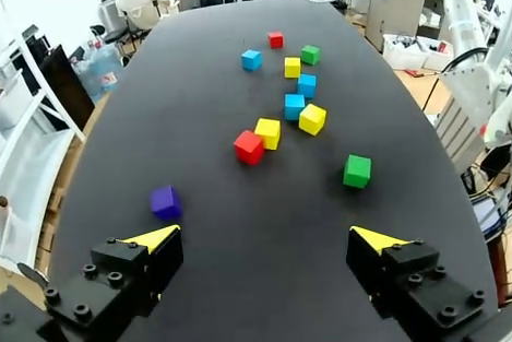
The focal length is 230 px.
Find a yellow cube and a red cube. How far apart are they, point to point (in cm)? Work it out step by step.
Yellow cube: pixel (269, 127), depth ≈ 32.3 cm
Red cube: pixel (249, 143), depth ≈ 30.7 cm
Difference in the image plane ≈ 3.5 cm
Depth difference = 32.3 - 30.7 = 1.6 cm
Straight-line distance = √(difference in the image plane² + depth difference²) = √(3.5² + 1.6²) = 3.8 cm
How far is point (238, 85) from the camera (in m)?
0.437
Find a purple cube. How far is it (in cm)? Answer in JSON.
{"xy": [164, 198], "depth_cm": 26.0}
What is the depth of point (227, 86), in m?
0.437
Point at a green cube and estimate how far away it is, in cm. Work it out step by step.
Position in the image: (358, 167)
Edges: (356, 187), (358, 156)
Span in the image = √((358 - 356)² + (187 - 156)²) = 31 px
Real span ≈ 3.9 cm
Distance from the camera = focal length · real span / span in the image = 230 · 3.9 / 31 = 28.9 cm
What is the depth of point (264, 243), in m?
0.251
